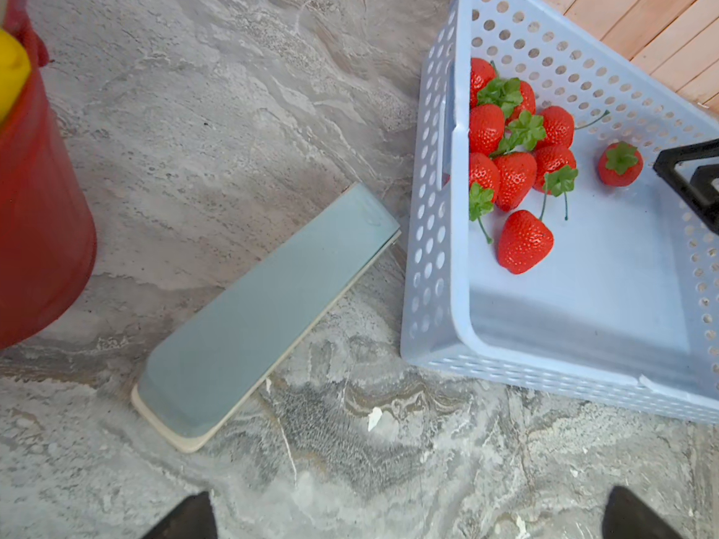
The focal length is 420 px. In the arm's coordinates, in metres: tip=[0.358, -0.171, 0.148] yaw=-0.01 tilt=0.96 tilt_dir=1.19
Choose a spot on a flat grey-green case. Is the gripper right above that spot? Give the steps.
Flat grey-green case: pixel (267, 315)
Where the gripper would land: (280, 482)
Error right in the image ~ -0.026 m
Error up in the image ~ 0.060 m
Image right, in the arm's axes = (cos(yaw), sin(yaw)) = (cos(-0.01), sin(-0.01)) = (1.000, -0.010)
Image up, in the arm's axes = (-sin(yaw), cos(yaw)) = (0.010, 1.000)
Move = error right * image right + error up * image up = -0.026 * (1.000, -0.010) + 0.060 * (0.010, 1.000) = (-0.025, 0.060) m
New position = tip + move = (0.358, -0.171) + (-0.025, 0.060) = (0.333, -0.111) m
Length of the move = sqrt((-0.025)**2 + 0.060**2) = 0.065 m
Lined up (within 0.02 m)? 0.065 >= 0.02, so no
